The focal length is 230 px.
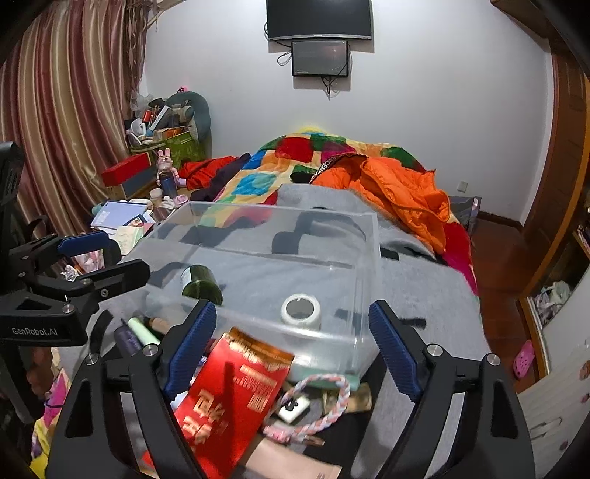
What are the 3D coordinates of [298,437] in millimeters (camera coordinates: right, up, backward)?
(6, -141, -122)

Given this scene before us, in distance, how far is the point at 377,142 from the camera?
1.508 meters

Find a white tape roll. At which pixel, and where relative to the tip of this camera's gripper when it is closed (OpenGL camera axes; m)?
(301, 309), offset (0.009, -0.026, -0.084)

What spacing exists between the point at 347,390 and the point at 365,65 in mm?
1762

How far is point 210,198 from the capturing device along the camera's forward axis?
3.003 ft

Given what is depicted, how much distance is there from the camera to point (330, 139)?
0.867 meters

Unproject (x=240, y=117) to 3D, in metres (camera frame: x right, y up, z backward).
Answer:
(-0.408, 1.045, -1.640)

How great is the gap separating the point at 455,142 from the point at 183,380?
197.1cm

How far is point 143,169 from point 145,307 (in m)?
1.216

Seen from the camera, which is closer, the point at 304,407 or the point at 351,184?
the point at 304,407

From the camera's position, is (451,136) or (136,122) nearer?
(451,136)

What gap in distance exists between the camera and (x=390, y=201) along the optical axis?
440 millimetres

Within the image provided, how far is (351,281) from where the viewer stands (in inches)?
10.40

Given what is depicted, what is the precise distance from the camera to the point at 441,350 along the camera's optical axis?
0.212 ft

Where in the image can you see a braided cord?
(316, 401)

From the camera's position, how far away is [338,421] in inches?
5.45

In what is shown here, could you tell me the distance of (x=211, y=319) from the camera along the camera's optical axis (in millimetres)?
104

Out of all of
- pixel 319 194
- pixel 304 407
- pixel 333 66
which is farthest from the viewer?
pixel 333 66

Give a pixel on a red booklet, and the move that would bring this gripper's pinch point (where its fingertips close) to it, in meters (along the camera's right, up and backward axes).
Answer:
(236,390), offset (-0.037, -0.060, 0.004)

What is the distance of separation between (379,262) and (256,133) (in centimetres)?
182.3
